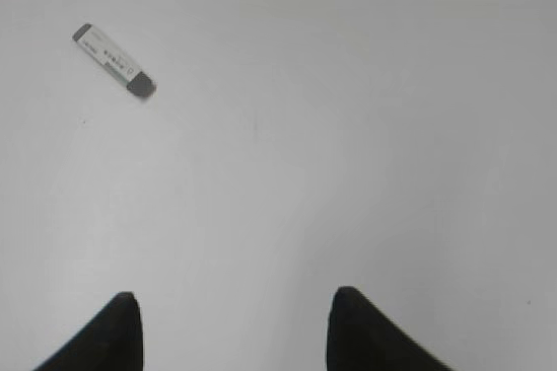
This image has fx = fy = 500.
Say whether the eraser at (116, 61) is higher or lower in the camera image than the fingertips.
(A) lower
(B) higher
B
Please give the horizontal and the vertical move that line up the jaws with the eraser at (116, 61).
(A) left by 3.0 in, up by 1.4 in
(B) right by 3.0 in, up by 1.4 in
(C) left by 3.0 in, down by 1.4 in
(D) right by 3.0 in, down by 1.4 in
A
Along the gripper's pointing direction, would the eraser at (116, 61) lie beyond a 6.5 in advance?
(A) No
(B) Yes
B
